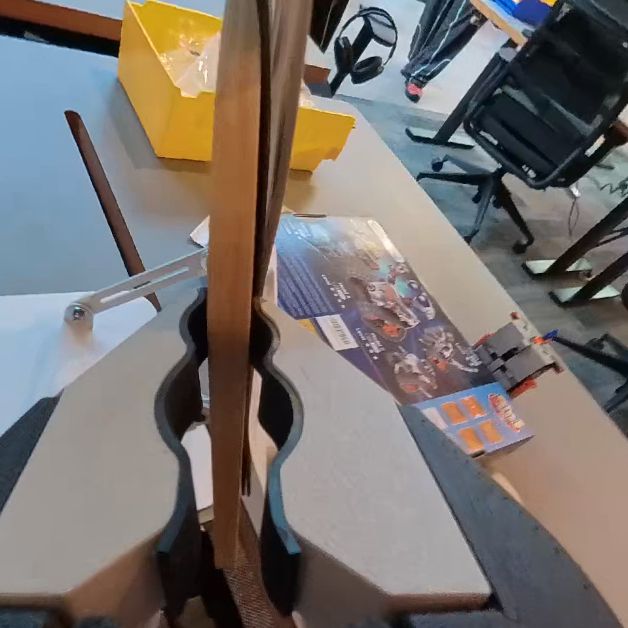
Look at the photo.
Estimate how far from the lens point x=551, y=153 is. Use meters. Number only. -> 2.388
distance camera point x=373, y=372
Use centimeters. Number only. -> 50.5
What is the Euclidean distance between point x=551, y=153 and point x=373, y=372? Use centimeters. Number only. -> 219.5
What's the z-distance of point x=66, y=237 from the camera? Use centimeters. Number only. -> 51.2
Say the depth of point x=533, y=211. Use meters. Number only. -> 3.301
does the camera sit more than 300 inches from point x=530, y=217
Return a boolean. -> false
